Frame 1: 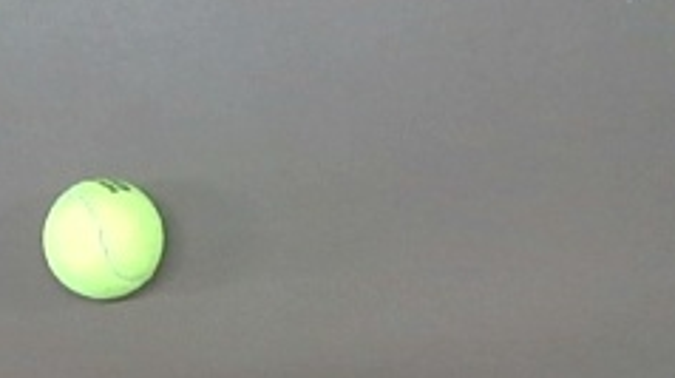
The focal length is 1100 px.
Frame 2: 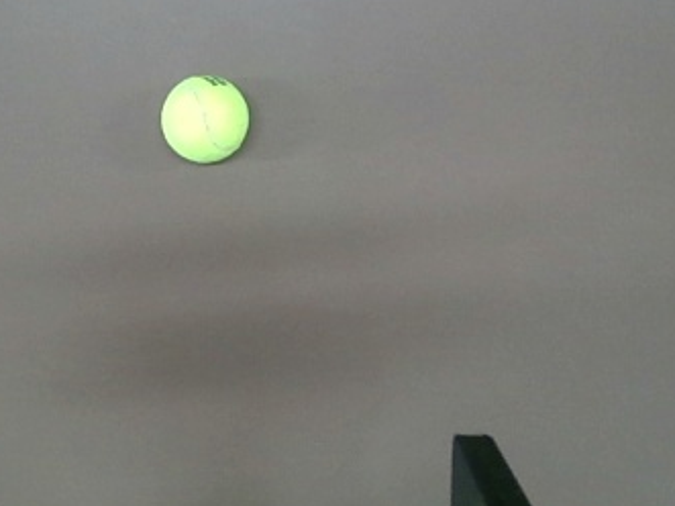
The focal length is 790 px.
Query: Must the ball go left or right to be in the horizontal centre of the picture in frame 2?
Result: right
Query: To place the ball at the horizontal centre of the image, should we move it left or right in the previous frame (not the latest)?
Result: right
